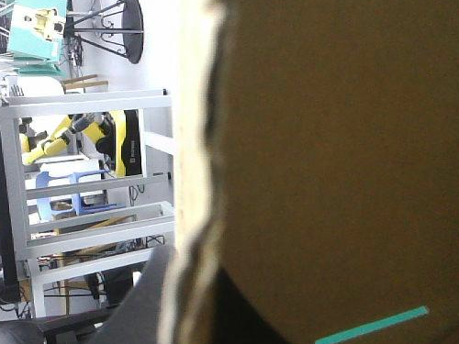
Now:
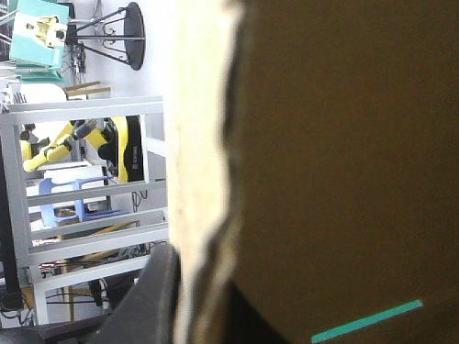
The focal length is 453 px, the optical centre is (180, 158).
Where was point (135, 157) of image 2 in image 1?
[133, 151]
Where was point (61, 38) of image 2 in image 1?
[60, 31]
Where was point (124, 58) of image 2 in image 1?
[122, 51]
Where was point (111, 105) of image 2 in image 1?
[110, 99]
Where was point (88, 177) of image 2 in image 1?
[85, 171]
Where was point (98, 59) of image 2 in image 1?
[96, 52]
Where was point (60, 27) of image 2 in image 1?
[58, 20]
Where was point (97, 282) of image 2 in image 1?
[95, 275]
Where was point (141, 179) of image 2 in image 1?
[139, 173]
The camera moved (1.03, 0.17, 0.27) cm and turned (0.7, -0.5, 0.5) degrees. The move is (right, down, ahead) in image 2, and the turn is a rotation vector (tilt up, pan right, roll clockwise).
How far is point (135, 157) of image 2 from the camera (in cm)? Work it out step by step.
Match in image 1: (133, 151)
Lens distortion: small
With the camera's turn undone = (133, 151) rotated by (-0.7, 0.5, -0.5) degrees = (137, 157)
Parallax in x = 137 − 135 = 2 px, too small to triangulate
Estimated depth ≈ 350.9 cm
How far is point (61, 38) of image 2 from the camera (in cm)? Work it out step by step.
Match in image 1: (60, 31)
Lens distortion: small
With the camera's turn undone = (60, 31) rotated by (-0.7, 0.5, -0.5) degrees = (64, 38)
Parallax in x = 64 − 61 = 3 px, too small to triangulate
Estimated depth ≈ 321.4 cm
